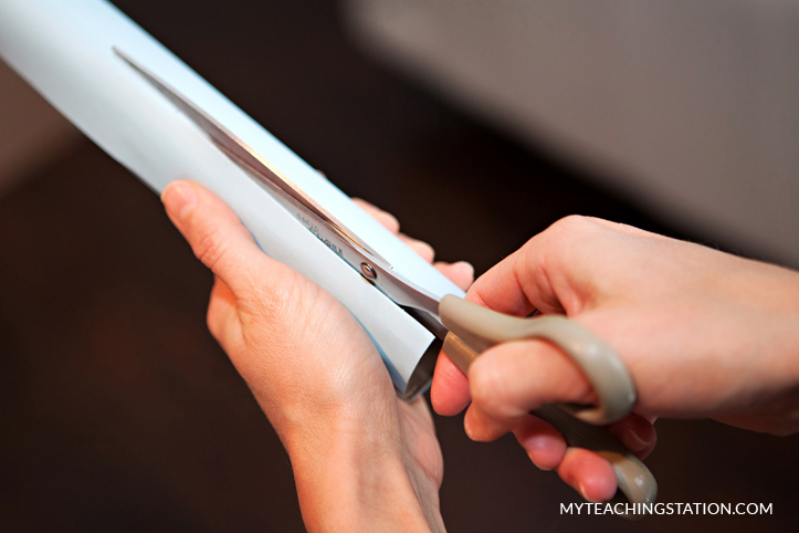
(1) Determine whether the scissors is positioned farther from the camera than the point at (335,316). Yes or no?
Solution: no
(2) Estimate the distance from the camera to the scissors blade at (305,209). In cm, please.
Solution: 20.7cm
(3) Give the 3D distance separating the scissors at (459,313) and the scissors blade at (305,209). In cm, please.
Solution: 7.1cm
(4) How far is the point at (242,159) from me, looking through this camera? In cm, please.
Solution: 21.6cm
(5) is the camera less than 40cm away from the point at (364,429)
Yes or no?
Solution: yes
